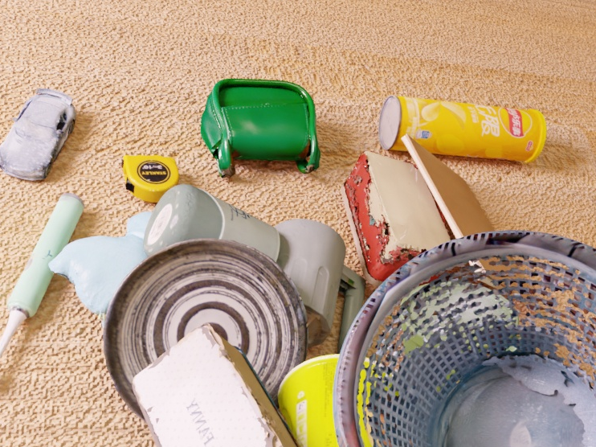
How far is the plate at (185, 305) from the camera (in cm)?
65.2
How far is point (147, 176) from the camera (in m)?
0.783
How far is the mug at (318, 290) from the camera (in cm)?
73.9
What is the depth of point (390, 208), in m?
0.772
